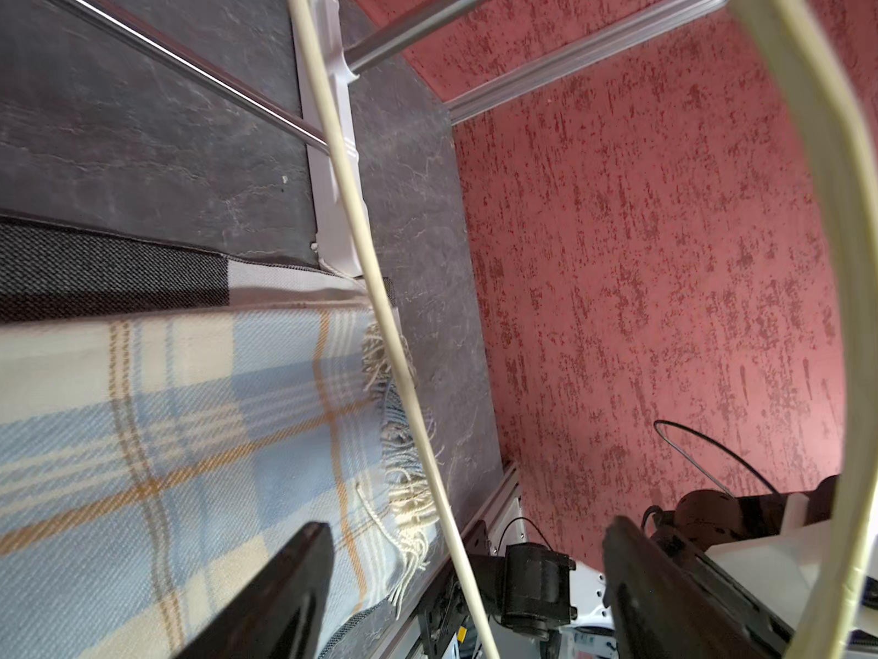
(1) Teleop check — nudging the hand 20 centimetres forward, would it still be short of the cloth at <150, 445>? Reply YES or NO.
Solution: NO
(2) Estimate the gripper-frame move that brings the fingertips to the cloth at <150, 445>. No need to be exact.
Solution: 17 centimetres left, 5 centimetres down, 9 centimetres forward
